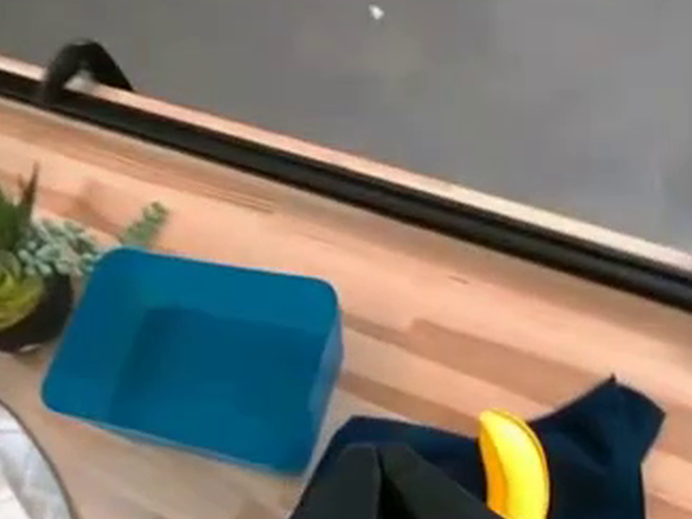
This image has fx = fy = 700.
1. For someone behind the camera facing the same way, is the teal-blue rectangular plastic container seen at (197,364) on their left-hand side?
Yes.
2. Moving the teal-blue rectangular plastic container seen at (197,364) away from the photo's centre by pulling: which side is the puller on, left or right?
Left.
